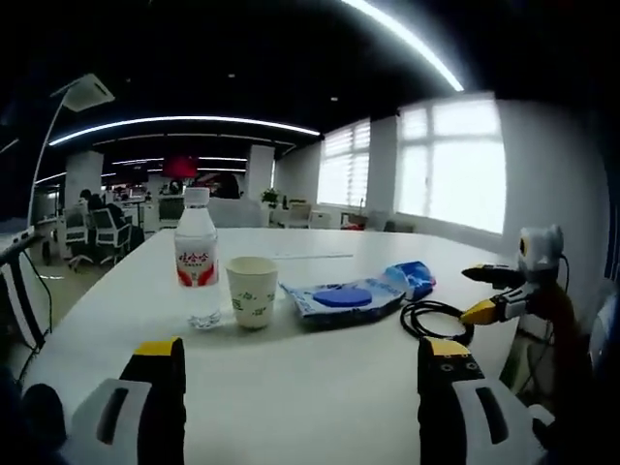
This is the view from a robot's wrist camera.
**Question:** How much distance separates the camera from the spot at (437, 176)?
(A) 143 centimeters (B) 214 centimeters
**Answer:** B

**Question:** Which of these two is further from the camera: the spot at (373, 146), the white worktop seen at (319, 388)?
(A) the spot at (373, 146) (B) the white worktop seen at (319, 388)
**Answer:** A

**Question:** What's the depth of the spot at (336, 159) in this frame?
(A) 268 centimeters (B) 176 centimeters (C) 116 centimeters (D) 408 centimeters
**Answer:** D

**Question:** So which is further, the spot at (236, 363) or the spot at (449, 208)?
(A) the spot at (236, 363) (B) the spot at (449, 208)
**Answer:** B

